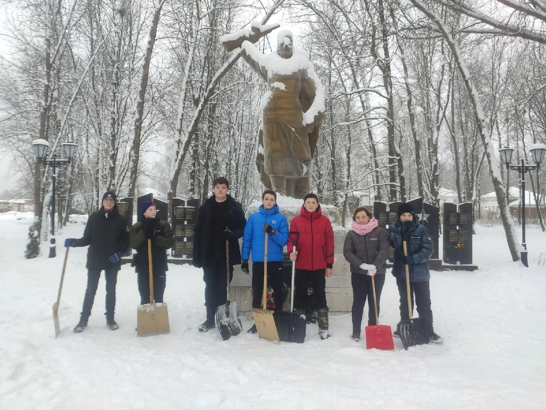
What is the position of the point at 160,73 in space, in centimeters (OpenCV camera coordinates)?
(-458, -533, 1398)

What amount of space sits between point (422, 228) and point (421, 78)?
14.3 m

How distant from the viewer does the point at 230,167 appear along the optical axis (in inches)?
690

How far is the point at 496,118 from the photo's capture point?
57.5 ft

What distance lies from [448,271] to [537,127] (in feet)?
41.7

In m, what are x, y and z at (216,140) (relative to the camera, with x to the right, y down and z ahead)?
(-2.68, -3.09, 16.42)

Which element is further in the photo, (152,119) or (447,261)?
(152,119)

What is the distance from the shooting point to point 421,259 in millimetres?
3770

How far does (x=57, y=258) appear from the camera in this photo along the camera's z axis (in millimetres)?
9078

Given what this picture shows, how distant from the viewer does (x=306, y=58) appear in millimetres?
4719

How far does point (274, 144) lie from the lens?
174 inches

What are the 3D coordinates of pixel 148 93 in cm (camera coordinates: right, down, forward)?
(-505, -452, 1395)

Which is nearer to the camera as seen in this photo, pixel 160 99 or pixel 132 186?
pixel 132 186

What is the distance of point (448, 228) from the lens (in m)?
8.85

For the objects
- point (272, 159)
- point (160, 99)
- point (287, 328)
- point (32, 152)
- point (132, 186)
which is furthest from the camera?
point (32, 152)

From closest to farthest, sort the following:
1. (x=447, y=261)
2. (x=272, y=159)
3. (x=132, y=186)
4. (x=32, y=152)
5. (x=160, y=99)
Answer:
(x=272, y=159), (x=447, y=261), (x=132, y=186), (x=160, y=99), (x=32, y=152)

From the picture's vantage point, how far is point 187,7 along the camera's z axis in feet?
39.4

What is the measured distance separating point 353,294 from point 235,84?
10456 mm

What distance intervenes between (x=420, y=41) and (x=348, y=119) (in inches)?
287

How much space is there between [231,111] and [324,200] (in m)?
7.88

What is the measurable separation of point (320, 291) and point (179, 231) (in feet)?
20.6

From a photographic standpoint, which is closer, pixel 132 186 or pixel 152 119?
pixel 132 186

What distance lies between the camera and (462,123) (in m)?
20.9
